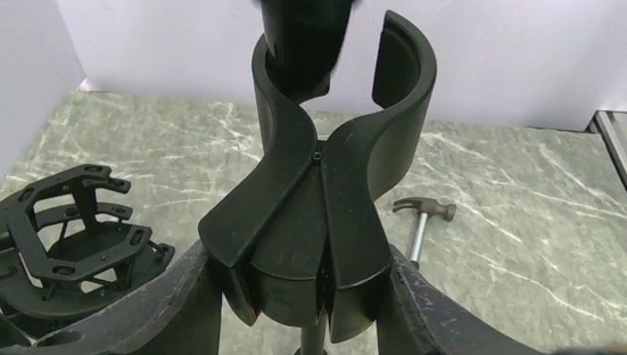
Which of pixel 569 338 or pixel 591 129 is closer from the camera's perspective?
pixel 569 338

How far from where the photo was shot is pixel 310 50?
0.134 metres

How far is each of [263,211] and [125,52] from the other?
61.6 cm

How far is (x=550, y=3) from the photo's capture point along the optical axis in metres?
0.562

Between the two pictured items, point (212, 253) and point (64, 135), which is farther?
point (64, 135)

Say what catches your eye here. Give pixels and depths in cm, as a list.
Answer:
- clip (318, 204): 12.8 cm

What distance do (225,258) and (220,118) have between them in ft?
1.748

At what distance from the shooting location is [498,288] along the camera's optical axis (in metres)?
0.461

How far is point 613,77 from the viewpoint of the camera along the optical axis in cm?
62.0

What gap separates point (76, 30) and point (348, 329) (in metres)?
0.655

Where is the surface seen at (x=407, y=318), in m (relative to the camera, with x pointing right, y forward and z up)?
(0.019, 0.096, -0.028)

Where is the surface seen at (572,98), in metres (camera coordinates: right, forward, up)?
(0.347, 0.646, 0.105)

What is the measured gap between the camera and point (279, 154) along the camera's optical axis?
136 mm

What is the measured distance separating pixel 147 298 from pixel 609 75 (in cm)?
68.2

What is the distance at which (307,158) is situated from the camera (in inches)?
5.32

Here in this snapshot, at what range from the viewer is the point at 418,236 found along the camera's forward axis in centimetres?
49.2

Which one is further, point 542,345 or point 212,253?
point 542,345

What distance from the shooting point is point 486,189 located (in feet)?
1.811
